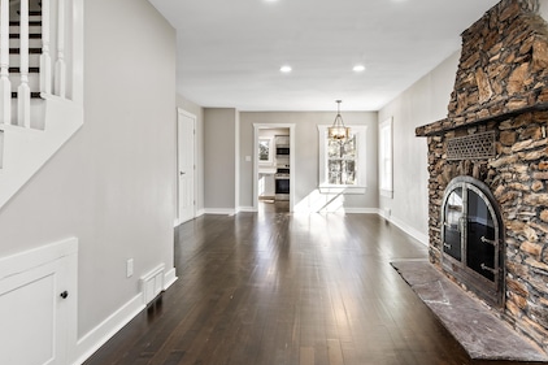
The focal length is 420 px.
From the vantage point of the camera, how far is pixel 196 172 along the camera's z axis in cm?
938

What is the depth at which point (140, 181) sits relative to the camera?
3.37 meters

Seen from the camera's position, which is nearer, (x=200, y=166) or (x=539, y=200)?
(x=539, y=200)

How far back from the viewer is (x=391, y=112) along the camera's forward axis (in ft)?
27.7

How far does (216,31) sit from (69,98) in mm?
2316

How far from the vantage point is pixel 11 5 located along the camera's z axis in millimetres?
3572

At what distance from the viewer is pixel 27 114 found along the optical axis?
2.08 metres

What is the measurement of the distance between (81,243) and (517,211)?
2821 millimetres

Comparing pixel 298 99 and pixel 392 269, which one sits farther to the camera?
pixel 298 99

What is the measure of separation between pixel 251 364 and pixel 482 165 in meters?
2.37

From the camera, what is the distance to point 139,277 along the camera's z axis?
11.0 ft

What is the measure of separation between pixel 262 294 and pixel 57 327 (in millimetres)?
1778

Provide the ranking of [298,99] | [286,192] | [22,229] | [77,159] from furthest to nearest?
[286,192] → [298,99] → [77,159] → [22,229]

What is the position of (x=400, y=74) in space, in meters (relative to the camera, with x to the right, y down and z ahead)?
(1.85, -1.55, 6.20)

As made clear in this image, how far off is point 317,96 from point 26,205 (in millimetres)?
6619

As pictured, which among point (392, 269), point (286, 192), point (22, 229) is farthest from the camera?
point (286, 192)

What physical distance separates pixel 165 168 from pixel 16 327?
2.14m

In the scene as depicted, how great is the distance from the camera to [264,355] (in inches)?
97.7

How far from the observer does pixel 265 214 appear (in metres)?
9.59

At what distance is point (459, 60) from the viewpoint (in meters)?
4.76

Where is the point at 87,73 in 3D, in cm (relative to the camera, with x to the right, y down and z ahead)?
(-112, -65, 264)

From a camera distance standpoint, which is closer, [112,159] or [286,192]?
[112,159]

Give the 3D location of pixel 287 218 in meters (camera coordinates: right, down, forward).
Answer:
(0.30, 0.79, 8.93)
